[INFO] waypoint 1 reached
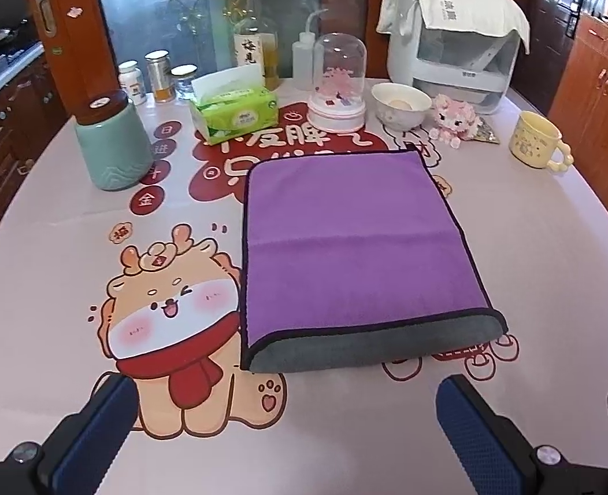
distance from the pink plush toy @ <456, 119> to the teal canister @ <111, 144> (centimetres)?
57.5 cm

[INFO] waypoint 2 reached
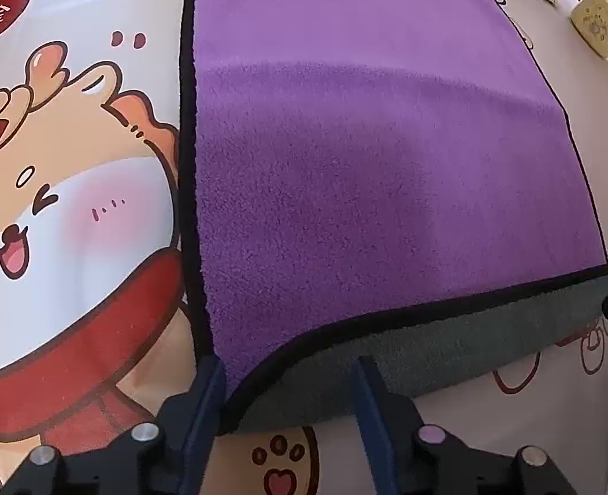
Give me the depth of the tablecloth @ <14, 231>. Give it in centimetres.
12.1 cm

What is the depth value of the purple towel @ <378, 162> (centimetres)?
16.6 cm

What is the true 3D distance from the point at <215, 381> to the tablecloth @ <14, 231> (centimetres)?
11.8 cm

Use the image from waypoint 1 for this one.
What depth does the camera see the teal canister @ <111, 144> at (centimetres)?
45.0 cm

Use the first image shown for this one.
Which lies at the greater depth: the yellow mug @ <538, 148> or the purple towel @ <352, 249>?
the yellow mug

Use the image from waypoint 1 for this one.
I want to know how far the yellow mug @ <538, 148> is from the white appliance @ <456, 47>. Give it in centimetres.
25.6 cm

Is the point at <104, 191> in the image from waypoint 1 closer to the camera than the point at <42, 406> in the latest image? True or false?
false

